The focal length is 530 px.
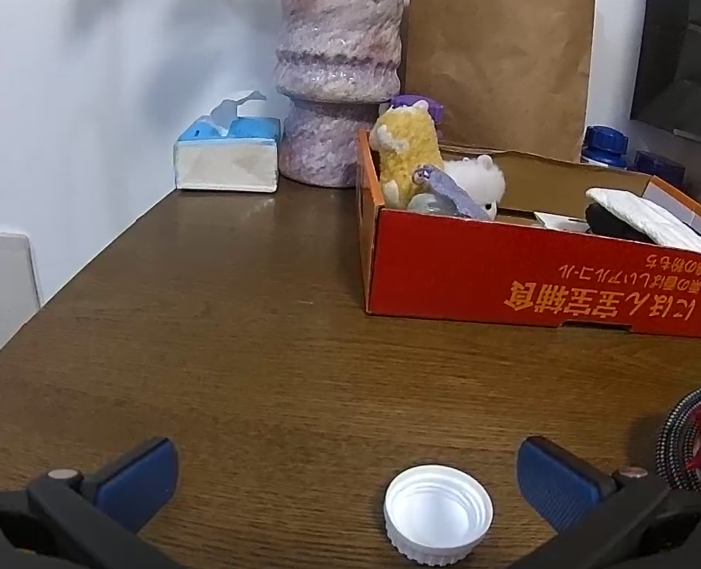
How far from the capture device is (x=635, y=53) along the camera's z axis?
1.769 feet

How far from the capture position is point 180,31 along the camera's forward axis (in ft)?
1.930

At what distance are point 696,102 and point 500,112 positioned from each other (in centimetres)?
21.8

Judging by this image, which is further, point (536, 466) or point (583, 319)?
point (583, 319)

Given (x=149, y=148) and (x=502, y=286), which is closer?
(x=502, y=286)

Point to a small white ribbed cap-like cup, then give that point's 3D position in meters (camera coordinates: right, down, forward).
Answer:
(438, 516), at (0.032, 0.083, 0.177)

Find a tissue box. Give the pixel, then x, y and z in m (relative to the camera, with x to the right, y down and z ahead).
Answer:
[228,160], at (-0.118, -0.121, 0.496)

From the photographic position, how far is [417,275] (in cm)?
31.3

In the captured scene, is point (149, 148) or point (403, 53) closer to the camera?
point (403, 53)

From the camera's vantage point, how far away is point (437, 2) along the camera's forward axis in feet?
1.639

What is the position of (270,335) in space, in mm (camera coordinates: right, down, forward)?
(-45, 29, 301)

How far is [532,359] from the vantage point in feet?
0.994

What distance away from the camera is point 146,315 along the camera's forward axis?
12.12 inches

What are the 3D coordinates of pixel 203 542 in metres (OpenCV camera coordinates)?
(-0.055, 0.095, 0.175)

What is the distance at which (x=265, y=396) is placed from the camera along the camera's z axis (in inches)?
10.02

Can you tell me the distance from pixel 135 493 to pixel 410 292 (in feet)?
0.758

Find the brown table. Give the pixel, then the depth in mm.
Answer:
(281, 349), 290 mm

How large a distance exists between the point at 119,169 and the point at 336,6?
1.306 feet

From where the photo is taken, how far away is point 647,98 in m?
0.525

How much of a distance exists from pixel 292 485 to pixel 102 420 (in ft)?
0.317
